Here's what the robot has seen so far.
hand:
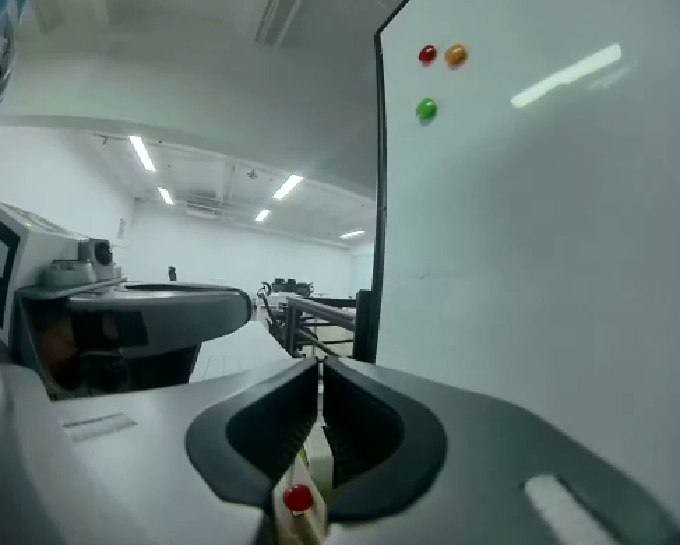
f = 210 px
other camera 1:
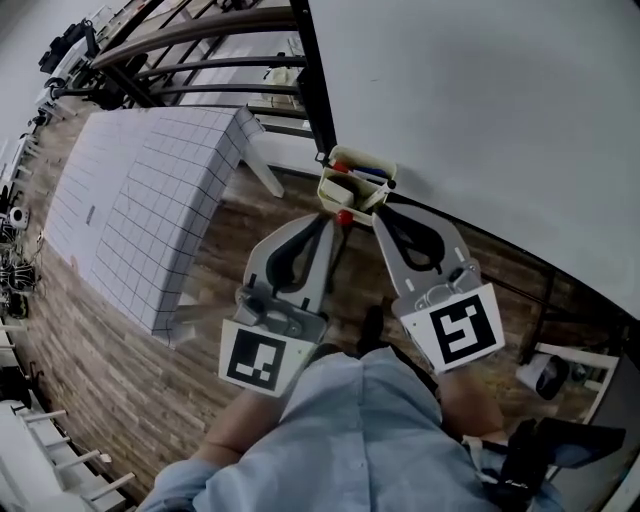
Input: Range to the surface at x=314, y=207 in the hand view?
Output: 533.4 cm
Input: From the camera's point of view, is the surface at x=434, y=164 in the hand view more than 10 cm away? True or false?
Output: true
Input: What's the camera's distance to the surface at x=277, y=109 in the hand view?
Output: 156.1 cm
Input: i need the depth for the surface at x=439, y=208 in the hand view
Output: 20.4 cm
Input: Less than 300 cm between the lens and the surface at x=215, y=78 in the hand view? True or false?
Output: true
